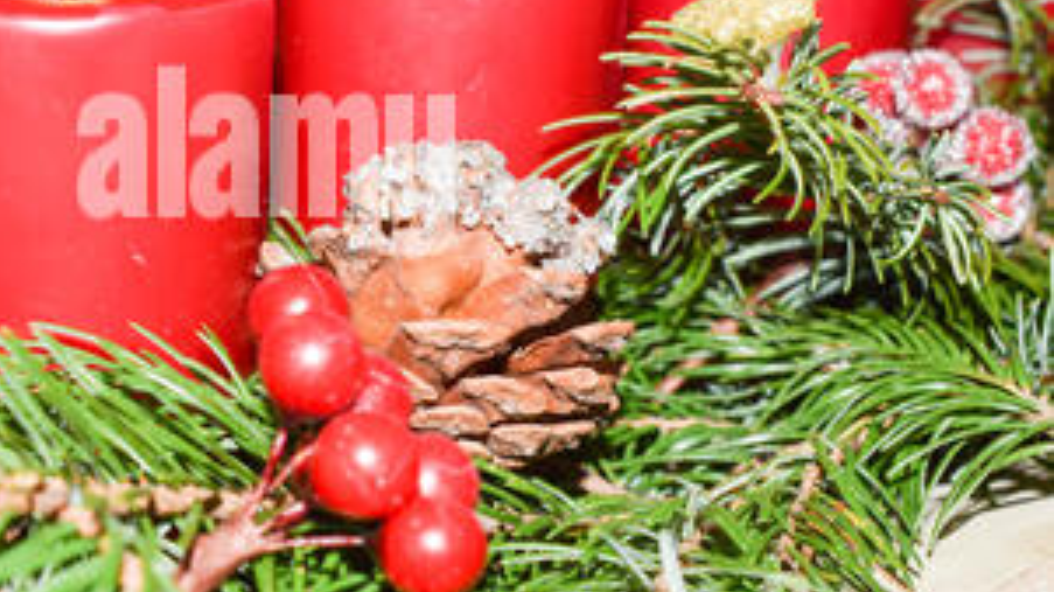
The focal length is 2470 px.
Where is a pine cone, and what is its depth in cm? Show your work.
Position in the image: (477, 296)
Edge pixels: (379, 155), (583, 439)
Size in pixels = √((583 − 379)² + (439 − 155)²) = 350 px
Physical size ≈ 5.2 cm
Depth = focal length × physical size / size in pixels = 2470 × 5.2 / 350 = 36.7 cm
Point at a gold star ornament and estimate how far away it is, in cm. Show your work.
Position in the image: (751, 12)
Edge pixels: (674, 19), (817, 1)
Size in pixels = √((817 − 674)² + (19 − 1)²) = 144 px
Physical size ≈ 2.3 cm
Depth = focal length × physical size / size in pixels = 2470 × 2.3 / 144 = 39.5 cm
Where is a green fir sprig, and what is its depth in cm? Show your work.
Position in the image: (772, 176)
Edge pixels: (565, 124), (992, 253)
Size in pixels = √((992 − 565)² + (253 − 124)²) = 446 px
Physical size ≈ 7.2 cm
Depth = focal length × physical size / size in pixels = 2470 × 7.2 / 446 = 39.9 cm
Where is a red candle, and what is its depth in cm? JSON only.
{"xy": [64, 127], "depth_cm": 36.5}
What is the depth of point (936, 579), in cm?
38.2
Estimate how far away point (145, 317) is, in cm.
38.0
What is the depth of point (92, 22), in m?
0.36
